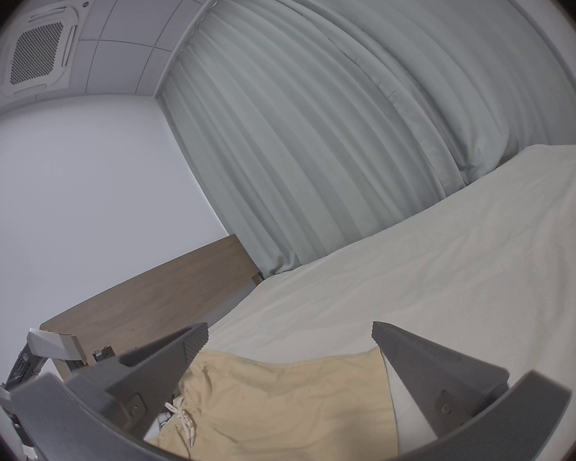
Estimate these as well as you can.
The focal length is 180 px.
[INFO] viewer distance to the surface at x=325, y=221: 42.4 inches
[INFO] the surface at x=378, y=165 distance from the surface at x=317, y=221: 19.0 inches
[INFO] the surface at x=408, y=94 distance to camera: 23.1 inches
